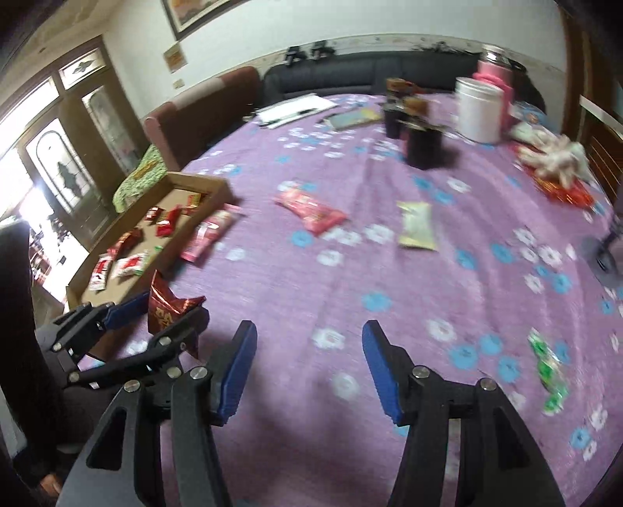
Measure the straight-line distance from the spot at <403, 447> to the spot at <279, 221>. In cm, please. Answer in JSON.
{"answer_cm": 25.0}

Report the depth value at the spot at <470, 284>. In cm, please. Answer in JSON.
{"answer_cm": 16.9}

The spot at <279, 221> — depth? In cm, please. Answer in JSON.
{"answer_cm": 27.3}

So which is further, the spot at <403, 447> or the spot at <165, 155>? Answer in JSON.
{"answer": "spot at <165, 155>"}

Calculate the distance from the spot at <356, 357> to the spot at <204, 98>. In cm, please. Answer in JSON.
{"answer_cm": 163.1}

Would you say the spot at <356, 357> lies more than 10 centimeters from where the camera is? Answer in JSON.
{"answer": true}

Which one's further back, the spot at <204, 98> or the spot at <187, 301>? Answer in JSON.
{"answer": "spot at <204, 98>"}

